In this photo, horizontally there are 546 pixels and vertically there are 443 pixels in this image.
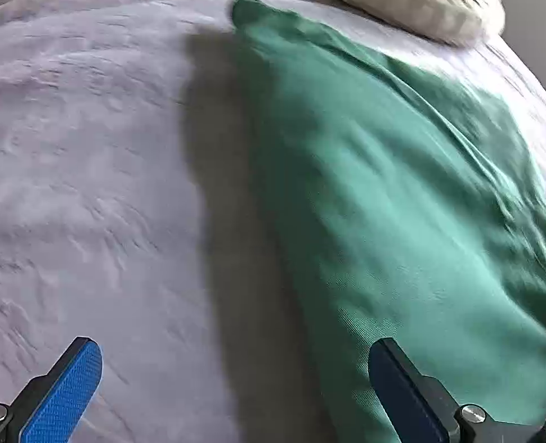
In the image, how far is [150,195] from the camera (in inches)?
8.11

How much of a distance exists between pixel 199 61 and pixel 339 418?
0.285 meters

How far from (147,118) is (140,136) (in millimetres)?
18

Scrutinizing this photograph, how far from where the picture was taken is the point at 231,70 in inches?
11.01

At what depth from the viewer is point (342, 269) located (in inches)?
6.43

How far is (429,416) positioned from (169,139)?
22.2 cm

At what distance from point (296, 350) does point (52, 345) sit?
0.133 meters

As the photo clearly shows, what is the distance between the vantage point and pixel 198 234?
7.88 inches

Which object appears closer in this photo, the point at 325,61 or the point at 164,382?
the point at 164,382

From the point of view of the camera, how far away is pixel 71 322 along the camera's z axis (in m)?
0.158

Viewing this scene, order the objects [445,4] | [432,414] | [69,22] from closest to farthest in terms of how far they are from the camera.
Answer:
[432,414], [69,22], [445,4]

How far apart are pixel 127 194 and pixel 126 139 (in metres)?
0.048

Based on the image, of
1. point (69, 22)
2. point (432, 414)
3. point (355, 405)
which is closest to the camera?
point (432, 414)

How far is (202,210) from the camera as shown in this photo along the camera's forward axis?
0.209m

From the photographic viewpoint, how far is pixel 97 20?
0.293m

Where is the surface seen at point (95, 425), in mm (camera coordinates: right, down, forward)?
(-86, 101, 135)

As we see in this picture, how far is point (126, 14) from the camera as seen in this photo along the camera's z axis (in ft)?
0.999

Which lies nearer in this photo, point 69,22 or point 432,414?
point 432,414

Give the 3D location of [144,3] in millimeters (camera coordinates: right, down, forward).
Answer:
(-138, -255, 323)

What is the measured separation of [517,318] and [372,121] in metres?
0.153

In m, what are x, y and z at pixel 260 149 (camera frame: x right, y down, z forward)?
(-0.007, -0.044, 0.210)

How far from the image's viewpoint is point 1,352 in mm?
139
